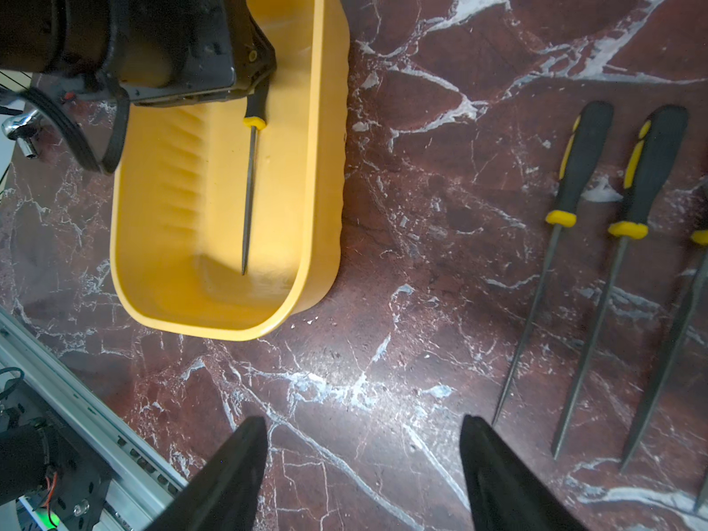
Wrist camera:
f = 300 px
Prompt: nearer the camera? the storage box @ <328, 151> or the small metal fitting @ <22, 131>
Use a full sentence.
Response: Between the storage box @ <328, 151> and the small metal fitting @ <22, 131>, the one closer to the camera is the storage box.

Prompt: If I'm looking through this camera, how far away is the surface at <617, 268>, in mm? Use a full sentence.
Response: The estimated depth of the surface at <617, 268> from the camera is 151 mm.

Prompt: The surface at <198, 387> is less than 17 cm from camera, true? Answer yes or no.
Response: no

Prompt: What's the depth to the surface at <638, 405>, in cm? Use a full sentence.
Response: The camera is separated from the surface at <638, 405> by 15.2 cm.

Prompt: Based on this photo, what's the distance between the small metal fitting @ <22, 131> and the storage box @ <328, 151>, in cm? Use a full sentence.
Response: Going straight from the small metal fitting @ <22, 131> to the storage box @ <328, 151> covers 46.0 cm.

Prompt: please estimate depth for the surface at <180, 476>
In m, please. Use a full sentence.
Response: The camera sees the surface at <180, 476> at a depth of 0.272 m.

